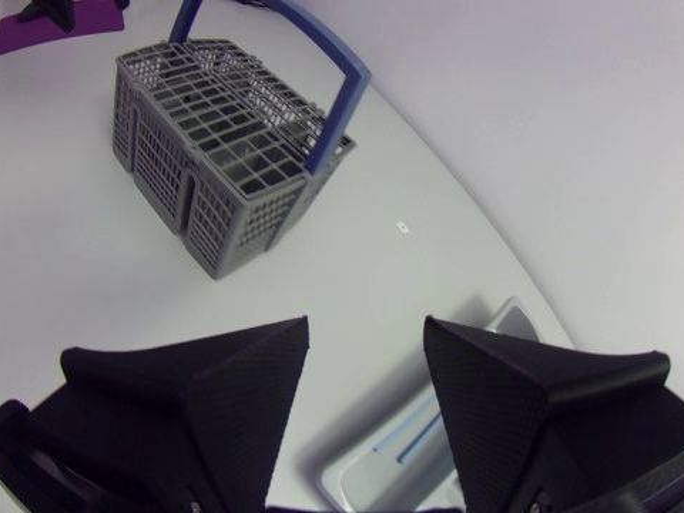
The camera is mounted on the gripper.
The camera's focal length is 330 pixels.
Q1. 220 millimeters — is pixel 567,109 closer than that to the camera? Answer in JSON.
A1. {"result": false}

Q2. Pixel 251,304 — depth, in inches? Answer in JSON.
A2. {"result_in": 11.6}

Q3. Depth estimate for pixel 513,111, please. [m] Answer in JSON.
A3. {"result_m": 0.522}

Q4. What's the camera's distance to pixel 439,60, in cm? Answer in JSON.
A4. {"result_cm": 58.7}

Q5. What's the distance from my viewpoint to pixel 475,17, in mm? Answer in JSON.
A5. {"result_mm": 491}

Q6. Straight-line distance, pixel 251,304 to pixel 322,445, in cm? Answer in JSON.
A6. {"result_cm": 14.4}

